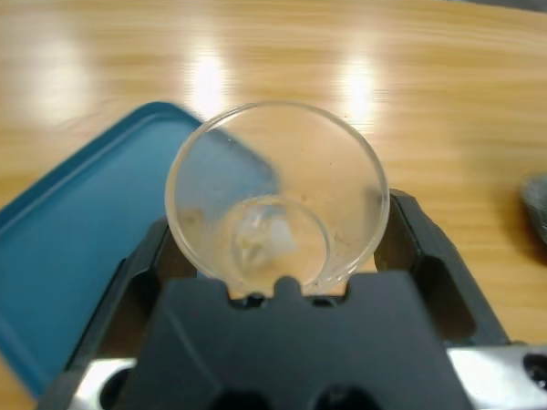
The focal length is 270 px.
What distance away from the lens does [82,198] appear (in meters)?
0.239

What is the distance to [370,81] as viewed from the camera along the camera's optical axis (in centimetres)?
32.2

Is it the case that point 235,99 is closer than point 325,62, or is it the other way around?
point 235,99

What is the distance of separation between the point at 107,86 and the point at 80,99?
0.100ft

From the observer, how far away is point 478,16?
397 millimetres

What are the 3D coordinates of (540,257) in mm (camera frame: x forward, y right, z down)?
(229, 236, 46)

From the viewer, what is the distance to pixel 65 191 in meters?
0.241

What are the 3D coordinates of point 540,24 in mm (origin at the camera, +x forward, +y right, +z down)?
(403, 409, -278)

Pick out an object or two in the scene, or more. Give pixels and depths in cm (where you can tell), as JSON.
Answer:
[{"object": "clear glass cup", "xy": [276, 200]}, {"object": "blue tray", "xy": [63, 261], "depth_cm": 21.3}]

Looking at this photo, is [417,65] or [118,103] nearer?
[118,103]

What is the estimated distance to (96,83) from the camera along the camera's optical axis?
0.303 metres

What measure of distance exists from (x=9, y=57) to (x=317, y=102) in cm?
36.5

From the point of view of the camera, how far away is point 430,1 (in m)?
0.406

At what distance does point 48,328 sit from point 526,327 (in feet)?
1.192

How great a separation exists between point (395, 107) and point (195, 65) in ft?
0.755

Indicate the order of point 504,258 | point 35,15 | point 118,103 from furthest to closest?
1. point 35,15
2. point 118,103
3. point 504,258

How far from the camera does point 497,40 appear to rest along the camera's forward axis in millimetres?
372

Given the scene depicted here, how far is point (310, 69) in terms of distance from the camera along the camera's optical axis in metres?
0.326
